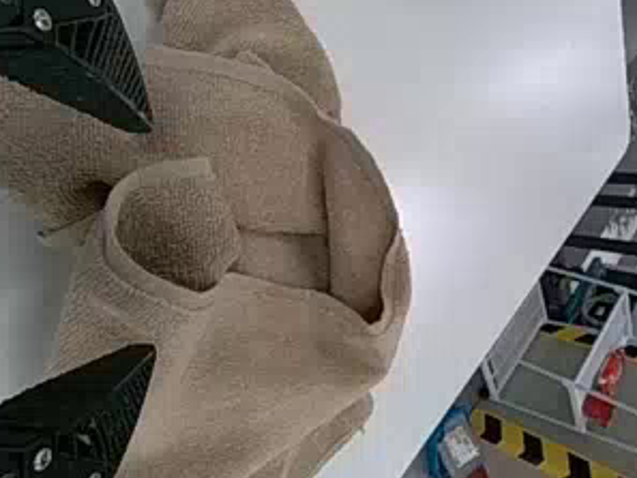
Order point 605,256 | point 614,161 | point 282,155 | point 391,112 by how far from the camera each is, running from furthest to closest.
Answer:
point 605,256
point 614,161
point 391,112
point 282,155

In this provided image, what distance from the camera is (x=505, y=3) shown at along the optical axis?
46.9cm

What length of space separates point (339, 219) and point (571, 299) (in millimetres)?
2606

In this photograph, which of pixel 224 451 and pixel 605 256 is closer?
pixel 224 451

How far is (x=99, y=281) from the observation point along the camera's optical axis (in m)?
0.195

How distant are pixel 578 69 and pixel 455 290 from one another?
36.0 centimetres

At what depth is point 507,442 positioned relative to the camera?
2.028m

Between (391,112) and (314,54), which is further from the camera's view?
(391,112)

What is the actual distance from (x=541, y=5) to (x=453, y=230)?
0.286m

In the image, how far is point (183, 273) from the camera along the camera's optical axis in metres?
0.233

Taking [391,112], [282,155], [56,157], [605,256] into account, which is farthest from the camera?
[605,256]

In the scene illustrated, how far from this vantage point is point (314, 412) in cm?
31.1

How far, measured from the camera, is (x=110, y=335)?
21.2cm

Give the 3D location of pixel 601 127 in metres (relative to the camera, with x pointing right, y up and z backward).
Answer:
(0.422, 0.166, -0.676)

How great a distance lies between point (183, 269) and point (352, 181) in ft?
0.402

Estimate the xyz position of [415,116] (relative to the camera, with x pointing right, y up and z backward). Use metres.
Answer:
(0.085, 0.107, -0.405)

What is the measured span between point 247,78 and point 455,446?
78.64 inches

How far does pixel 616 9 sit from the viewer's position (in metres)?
0.649

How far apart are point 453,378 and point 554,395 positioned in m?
1.865

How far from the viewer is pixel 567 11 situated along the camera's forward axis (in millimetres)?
557

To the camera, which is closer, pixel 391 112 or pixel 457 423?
pixel 391 112

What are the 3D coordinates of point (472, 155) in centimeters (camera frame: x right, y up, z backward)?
(15.8, 8.6, -47.0)

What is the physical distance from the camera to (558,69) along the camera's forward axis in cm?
56.4
